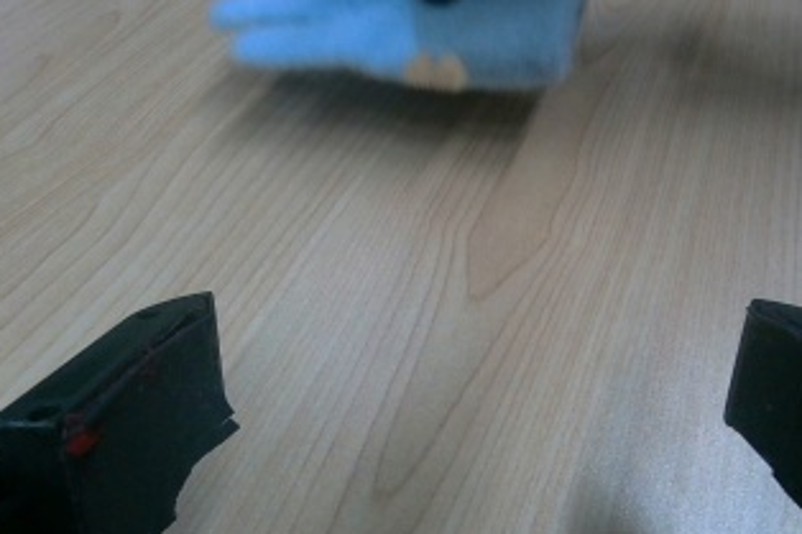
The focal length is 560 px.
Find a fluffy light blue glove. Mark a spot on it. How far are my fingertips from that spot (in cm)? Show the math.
Where the fingertips would meet: pixel (474, 333), depth ≈ 11.2 cm
Fluffy light blue glove: pixel (489, 42), depth ≈ 16.3 cm
Ahead = object depth - fingertip depth = 16.3 - 11.2 = 5.1 cm
Right of the fingertips ≈ 0.9 cm
Down from the fingertips ≈ -8.3 cm
Straight-line distance = √(ahead² + right² + down²) = √(5.1² + 0.9² + (-8.3)²) = 9.8 cm
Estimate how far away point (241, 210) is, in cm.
17.6
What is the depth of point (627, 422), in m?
0.127
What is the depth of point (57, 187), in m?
0.186
